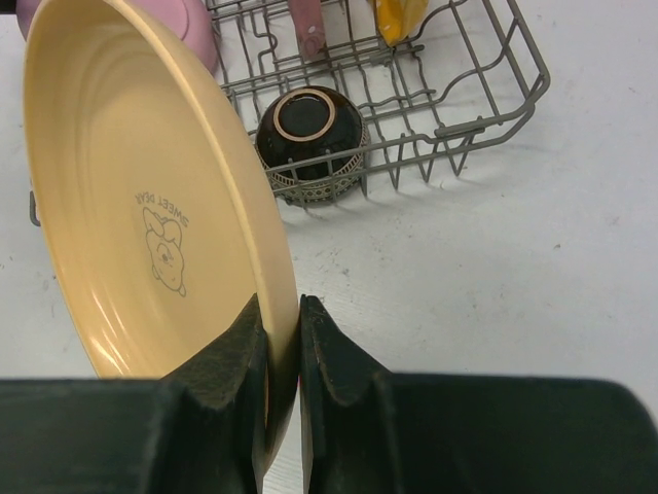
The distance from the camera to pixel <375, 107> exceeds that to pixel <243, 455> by 0.396 m.
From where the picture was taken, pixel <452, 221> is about 0.414 m away.
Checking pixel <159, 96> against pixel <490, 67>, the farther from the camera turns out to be pixel <490, 67>.
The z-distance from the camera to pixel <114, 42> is 0.159 m.
